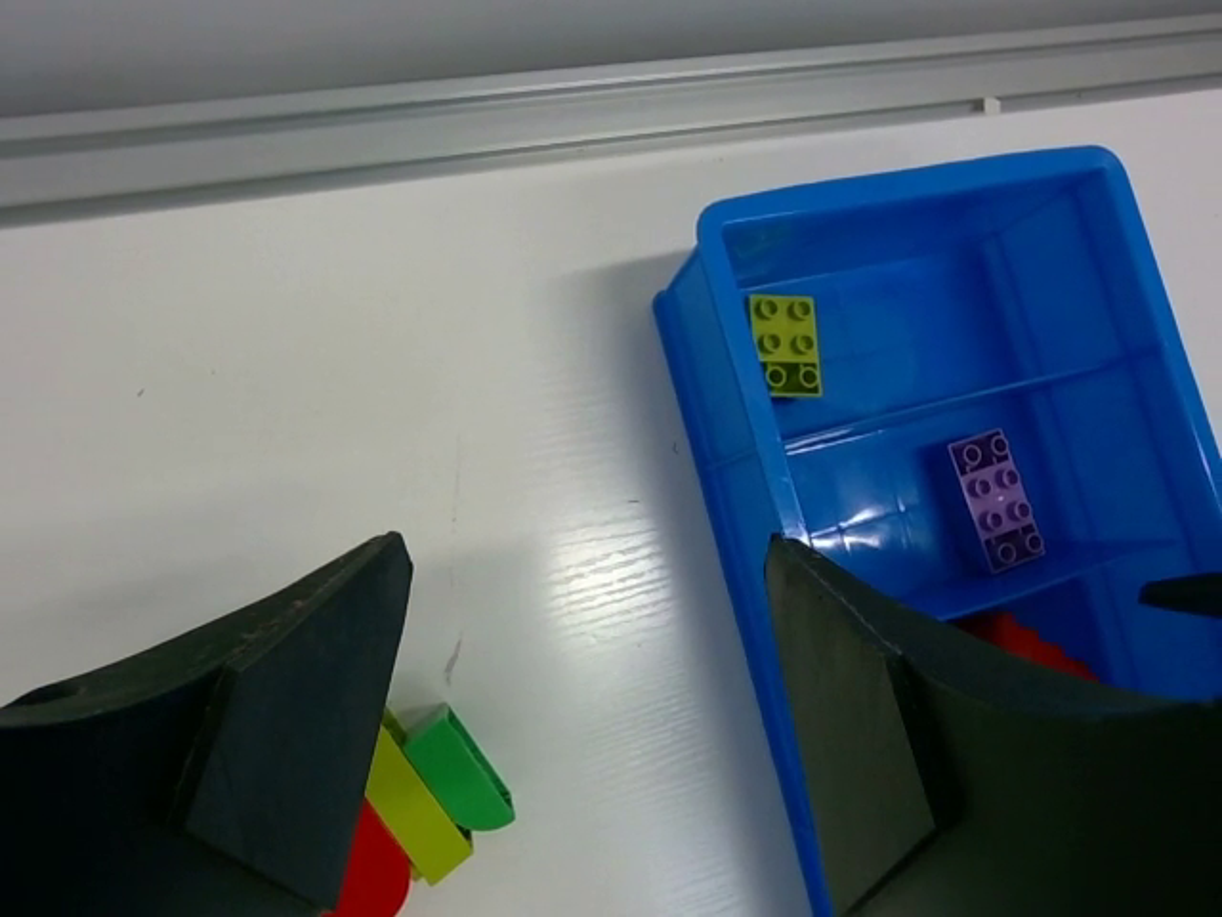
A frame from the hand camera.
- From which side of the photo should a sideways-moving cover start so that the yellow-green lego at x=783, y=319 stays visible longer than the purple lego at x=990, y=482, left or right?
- Right
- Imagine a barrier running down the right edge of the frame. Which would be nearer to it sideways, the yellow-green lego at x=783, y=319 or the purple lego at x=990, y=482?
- The purple lego
